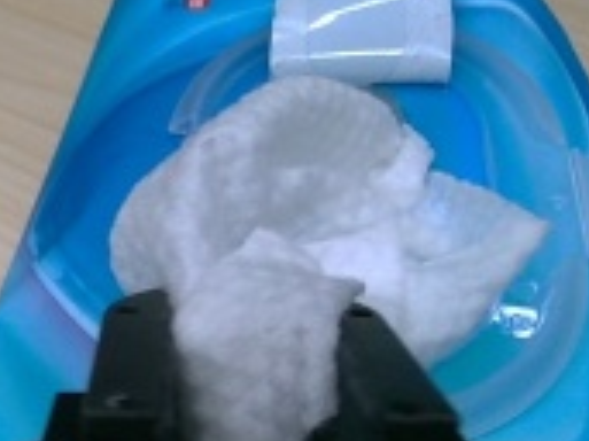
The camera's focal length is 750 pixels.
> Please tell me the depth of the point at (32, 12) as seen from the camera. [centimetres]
About 29.3 cm.
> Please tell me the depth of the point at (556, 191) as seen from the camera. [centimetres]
About 15.4 cm.
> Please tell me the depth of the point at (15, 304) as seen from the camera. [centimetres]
About 13.6 cm.
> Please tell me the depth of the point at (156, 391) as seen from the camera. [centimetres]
About 7.1 cm.
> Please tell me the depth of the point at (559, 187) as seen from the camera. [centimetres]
About 15.4 cm.
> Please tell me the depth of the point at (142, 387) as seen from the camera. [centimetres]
About 7.1 cm.
